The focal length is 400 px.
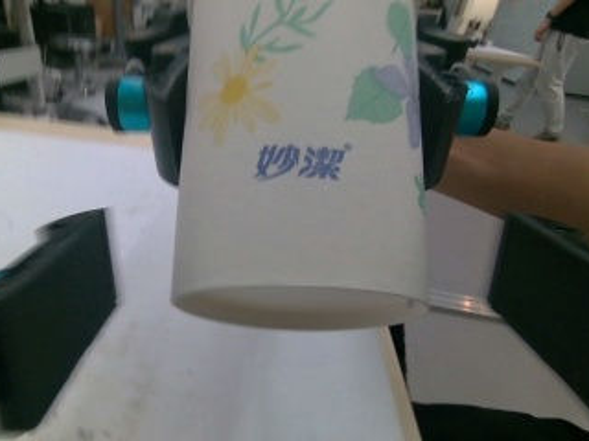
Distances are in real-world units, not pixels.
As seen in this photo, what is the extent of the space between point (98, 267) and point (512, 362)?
118.1cm

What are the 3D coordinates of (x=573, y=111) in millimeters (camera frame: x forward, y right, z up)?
(4734, 3145, 1241)

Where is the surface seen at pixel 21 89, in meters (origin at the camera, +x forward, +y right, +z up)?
(2.257, -1.633, 0.787)

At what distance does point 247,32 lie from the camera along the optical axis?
0.08m

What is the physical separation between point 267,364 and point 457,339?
97.3cm

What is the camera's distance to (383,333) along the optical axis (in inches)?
11.53

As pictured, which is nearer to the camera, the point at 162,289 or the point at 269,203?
the point at 269,203

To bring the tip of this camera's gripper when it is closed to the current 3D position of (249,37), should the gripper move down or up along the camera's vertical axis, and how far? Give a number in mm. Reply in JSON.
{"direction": "up", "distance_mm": 46}

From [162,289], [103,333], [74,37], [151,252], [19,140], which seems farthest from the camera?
[74,37]

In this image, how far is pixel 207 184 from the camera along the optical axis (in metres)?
0.08

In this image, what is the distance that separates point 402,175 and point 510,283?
0.04 metres

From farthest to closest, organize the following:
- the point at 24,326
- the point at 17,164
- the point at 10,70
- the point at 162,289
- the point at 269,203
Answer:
the point at 10,70 > the point at 17,164 > the point at 162,289 > the point at 269,203 > the point at 24,326

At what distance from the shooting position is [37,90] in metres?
2.27

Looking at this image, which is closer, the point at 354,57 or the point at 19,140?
the point at 354,57

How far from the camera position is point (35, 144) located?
1.588ft

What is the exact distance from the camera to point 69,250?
0.07 m

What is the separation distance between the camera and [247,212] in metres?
0.08

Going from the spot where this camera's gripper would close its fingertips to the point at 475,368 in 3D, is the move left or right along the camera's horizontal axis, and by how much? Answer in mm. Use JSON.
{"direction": "right", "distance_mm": 439}

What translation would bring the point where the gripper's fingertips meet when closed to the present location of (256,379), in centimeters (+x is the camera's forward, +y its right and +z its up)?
(12.4, -2.4, -8.8)

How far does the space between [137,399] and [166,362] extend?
0.03 m

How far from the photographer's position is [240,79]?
0.08m

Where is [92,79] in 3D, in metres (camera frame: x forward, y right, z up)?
(2.856, -1.500, 1.048)

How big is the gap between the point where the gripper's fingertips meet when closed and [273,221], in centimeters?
3.8

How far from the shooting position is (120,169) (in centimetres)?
45.8

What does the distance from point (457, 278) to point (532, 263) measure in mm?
1355

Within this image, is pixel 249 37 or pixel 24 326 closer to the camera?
pixel 24 326

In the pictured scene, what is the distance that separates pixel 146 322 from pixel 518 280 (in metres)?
0.23
